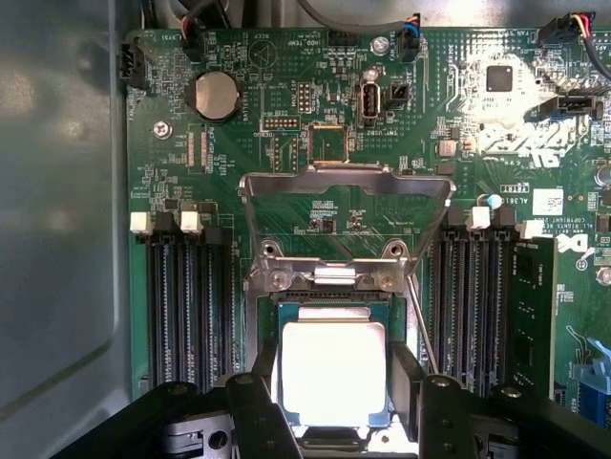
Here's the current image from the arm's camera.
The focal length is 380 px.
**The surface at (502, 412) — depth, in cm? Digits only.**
9.2

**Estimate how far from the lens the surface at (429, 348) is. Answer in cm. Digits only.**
16.5

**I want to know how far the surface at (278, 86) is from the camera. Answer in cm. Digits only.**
16.4

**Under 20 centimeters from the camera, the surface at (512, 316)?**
Yep.

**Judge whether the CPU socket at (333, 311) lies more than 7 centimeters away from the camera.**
Yep.

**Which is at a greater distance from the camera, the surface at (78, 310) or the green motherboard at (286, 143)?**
green motherboard at (286, 143)

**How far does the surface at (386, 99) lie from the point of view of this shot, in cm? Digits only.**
16.0

